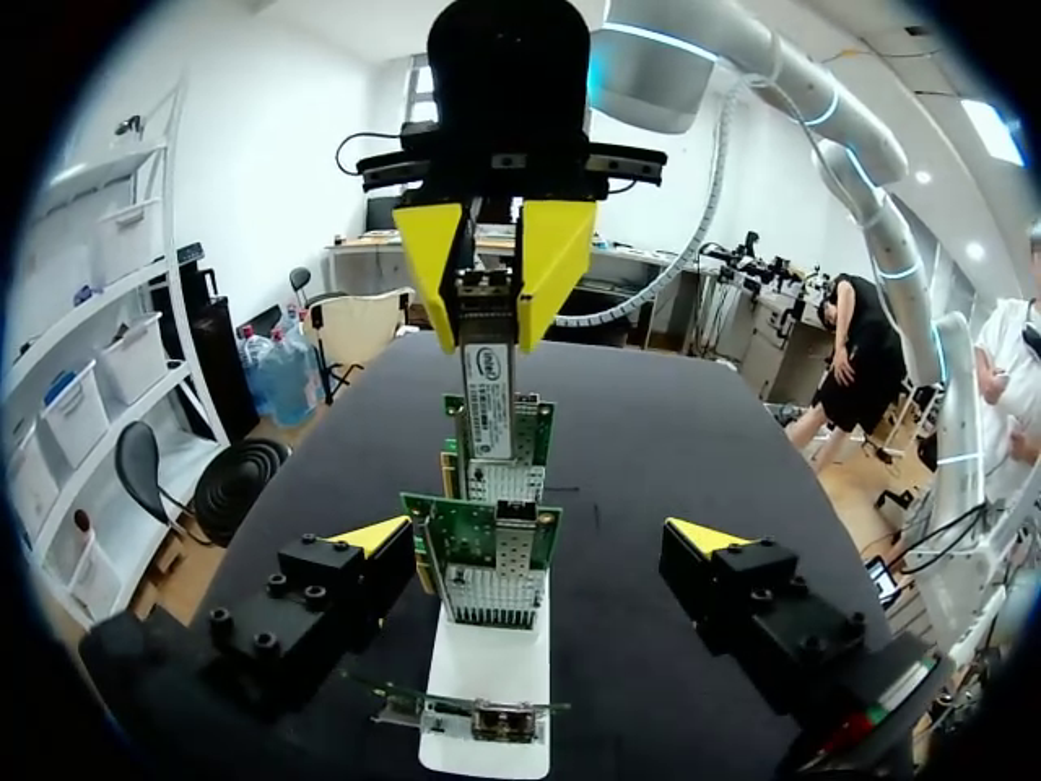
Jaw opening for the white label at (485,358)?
I'd say 0.5 inches.
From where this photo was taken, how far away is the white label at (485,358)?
Roughly 3.3 inches from the viewpoint.
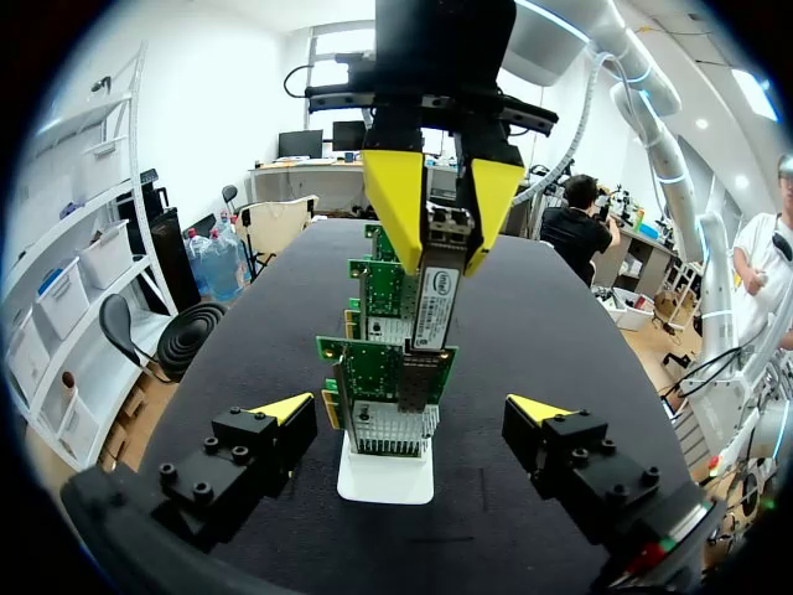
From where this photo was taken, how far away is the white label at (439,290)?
Roughly 3.7 inches from the viewpoint.
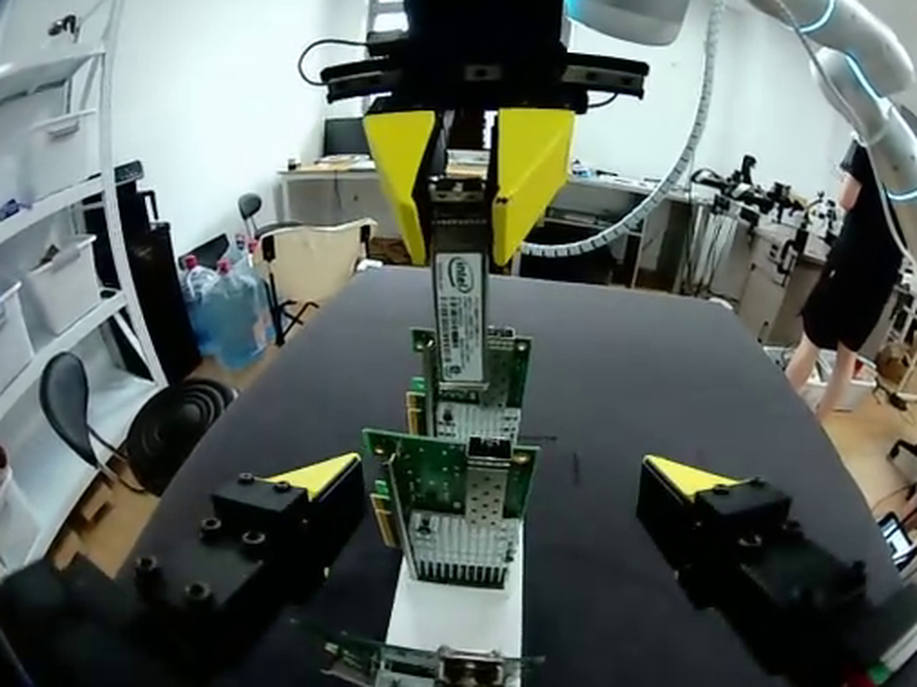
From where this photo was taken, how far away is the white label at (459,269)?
Roughly 3.5 inches from the viewpoint.
